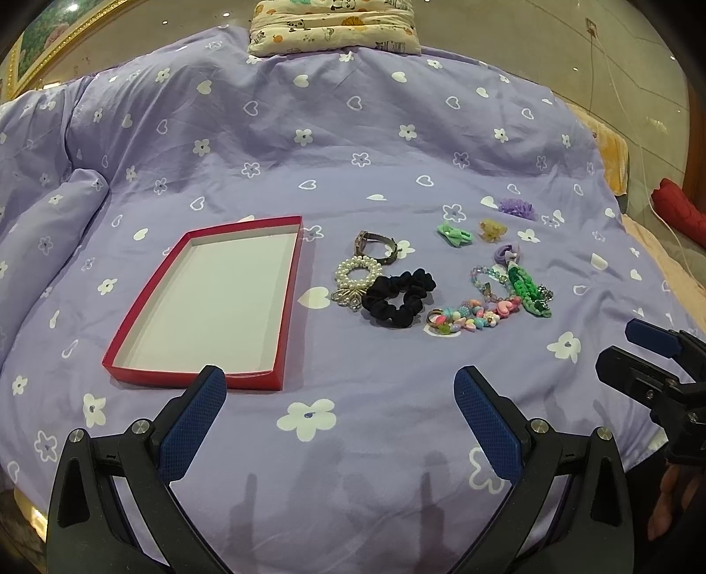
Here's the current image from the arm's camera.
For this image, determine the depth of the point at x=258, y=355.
I'd estimate 0.250 meters.
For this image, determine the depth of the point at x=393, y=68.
I'd estimate 0.499 meters.
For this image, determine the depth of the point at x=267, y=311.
I'd estimate 0.299 meters.
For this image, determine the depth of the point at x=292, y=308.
I'd estimate 0.296 meters.
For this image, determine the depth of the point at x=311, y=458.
I'd estimate 0.155 meters.
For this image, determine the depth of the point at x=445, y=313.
I'd estimate 0.260 meters.
